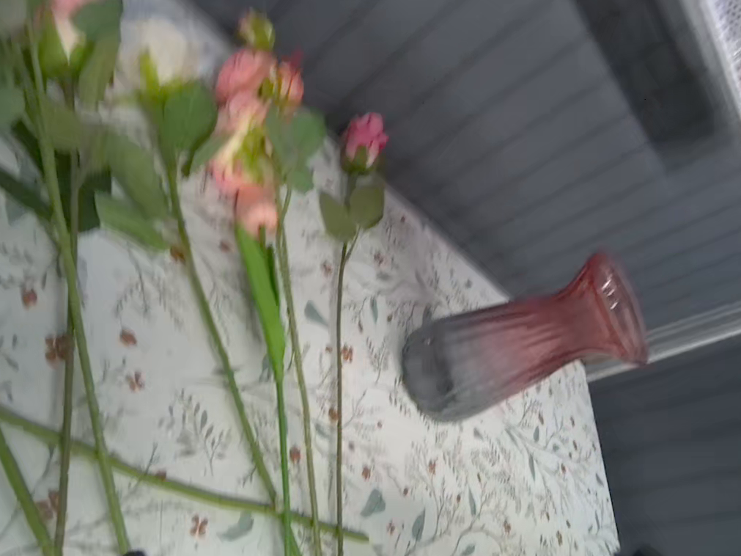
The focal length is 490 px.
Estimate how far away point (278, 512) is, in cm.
33.9
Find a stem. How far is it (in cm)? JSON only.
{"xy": [286, 280], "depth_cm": 39.7}
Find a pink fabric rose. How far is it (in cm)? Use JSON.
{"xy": [247, 69], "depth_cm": 41.2}
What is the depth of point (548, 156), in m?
0.631
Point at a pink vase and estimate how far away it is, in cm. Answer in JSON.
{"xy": [476, 356], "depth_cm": 46.3}
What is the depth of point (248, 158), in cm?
41.1
